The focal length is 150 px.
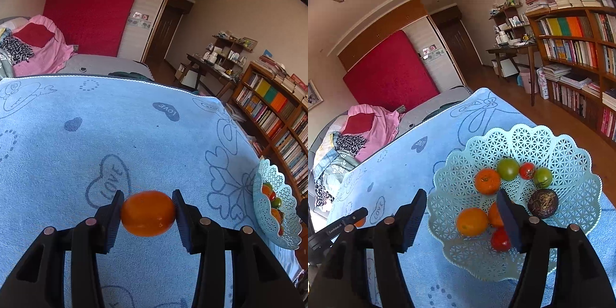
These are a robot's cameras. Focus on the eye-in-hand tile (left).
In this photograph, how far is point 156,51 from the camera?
4222mm

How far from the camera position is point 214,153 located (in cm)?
29.1

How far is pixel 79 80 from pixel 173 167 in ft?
1.09

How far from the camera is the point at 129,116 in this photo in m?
0.28

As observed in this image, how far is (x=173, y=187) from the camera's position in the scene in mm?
207

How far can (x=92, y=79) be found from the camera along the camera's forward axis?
34.9 centimetres

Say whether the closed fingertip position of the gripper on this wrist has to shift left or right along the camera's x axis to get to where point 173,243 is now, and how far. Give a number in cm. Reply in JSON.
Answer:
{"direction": "right", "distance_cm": 3.0}

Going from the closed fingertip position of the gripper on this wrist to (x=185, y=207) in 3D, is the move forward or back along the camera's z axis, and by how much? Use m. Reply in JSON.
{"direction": "back", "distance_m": 0.035}

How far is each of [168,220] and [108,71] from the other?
1532 mm

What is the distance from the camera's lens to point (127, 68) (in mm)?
1463

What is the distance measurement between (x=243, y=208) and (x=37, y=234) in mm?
312

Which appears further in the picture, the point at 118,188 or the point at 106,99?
the point at 106,99

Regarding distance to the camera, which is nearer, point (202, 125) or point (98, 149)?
point (98, 149)

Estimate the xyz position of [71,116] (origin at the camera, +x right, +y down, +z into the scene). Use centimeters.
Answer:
(-14.8, -6.8, 22.5)

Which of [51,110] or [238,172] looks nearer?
[51,110]

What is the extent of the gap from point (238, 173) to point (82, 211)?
30.0 centimetres

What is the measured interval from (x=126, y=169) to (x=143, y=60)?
339.3 cm

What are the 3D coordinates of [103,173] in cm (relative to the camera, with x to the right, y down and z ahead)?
(-6.7, 2.6, 18.3)

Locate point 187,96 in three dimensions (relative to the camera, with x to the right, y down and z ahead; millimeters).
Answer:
(114, -196, 456)

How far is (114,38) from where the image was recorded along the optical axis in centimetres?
201.7

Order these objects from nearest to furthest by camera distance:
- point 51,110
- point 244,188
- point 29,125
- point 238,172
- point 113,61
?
point 29,125 → point 51,110 → point 244,188 → point 238,172 → point 113,61

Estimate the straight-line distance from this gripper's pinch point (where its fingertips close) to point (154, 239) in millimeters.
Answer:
67

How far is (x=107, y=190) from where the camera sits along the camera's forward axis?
0.17 meters

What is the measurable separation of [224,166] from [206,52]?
2315 mm

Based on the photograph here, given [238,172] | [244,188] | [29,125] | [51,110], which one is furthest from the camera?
[238,172]

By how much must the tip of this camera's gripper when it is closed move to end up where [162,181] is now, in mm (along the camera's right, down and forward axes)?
(17, 2, 77)

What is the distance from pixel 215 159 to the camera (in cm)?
28.1
